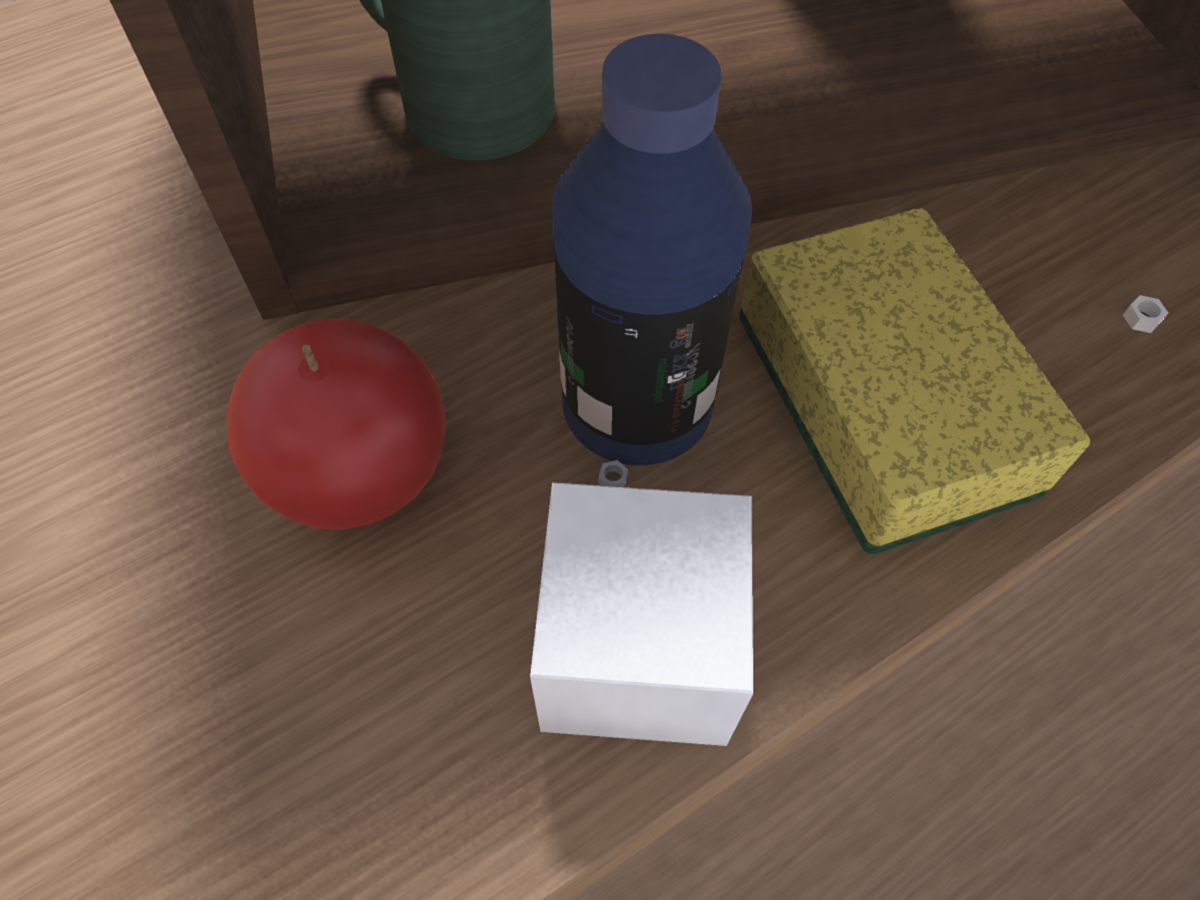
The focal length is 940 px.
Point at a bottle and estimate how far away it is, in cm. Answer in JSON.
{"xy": [648, 255], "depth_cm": 25.7}
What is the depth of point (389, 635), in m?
0.316
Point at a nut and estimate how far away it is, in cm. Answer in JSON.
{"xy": [613, 468], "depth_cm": 34.6}
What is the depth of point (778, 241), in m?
0.407
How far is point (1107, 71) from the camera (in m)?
0.444
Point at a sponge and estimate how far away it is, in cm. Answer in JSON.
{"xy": [905, 379], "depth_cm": 32.3}
